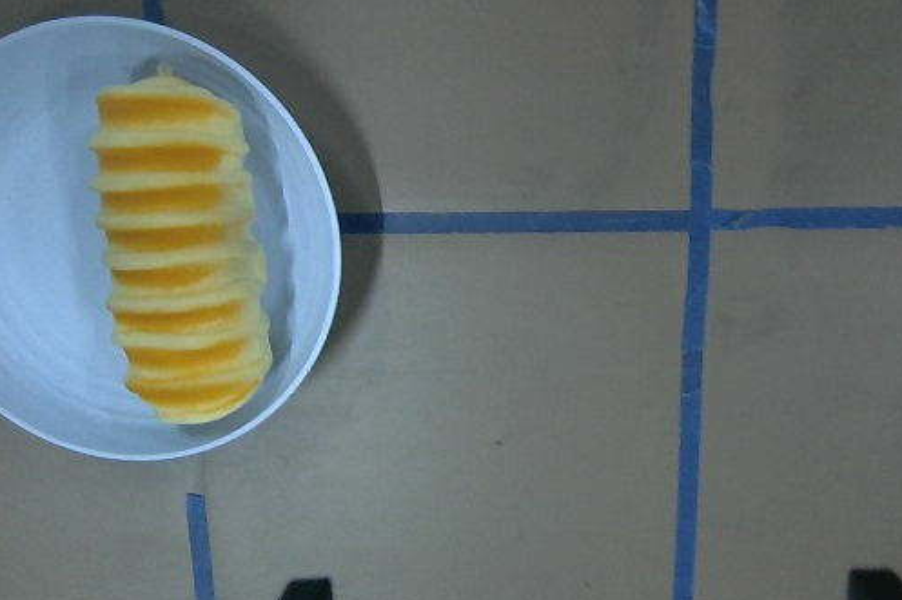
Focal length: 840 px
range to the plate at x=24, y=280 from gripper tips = 35 cm.
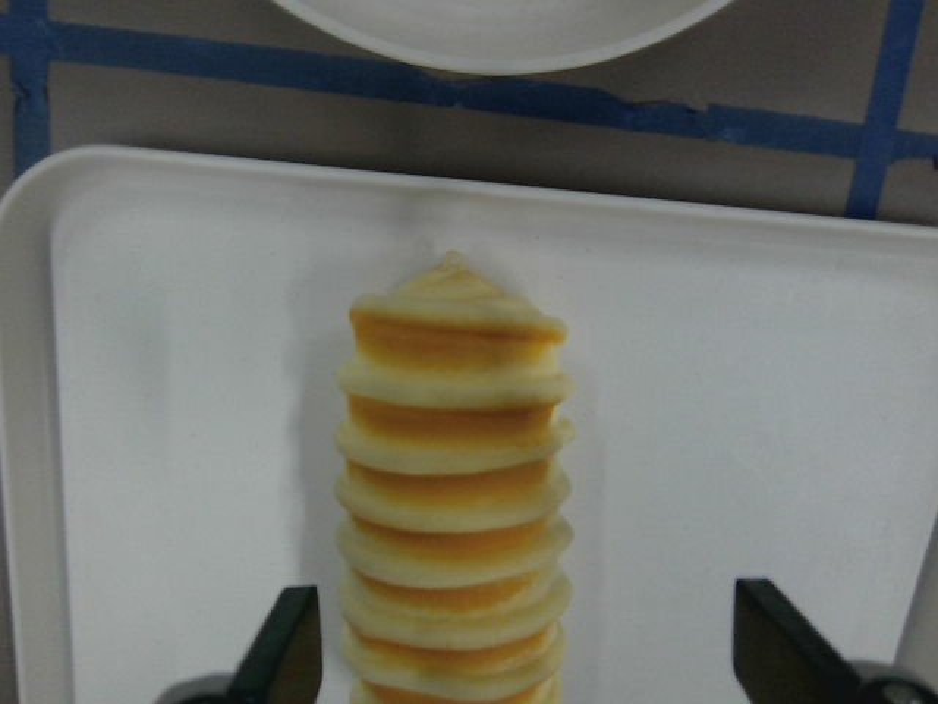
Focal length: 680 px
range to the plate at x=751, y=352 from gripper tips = 11 cm.
